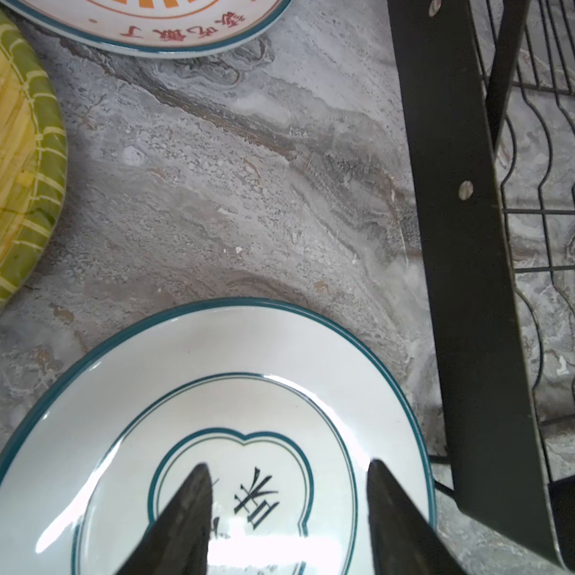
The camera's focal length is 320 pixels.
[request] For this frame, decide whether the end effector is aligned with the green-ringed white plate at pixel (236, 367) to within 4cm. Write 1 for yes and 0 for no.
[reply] 1
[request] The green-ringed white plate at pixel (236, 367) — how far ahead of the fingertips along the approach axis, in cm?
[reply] 7.0cm.
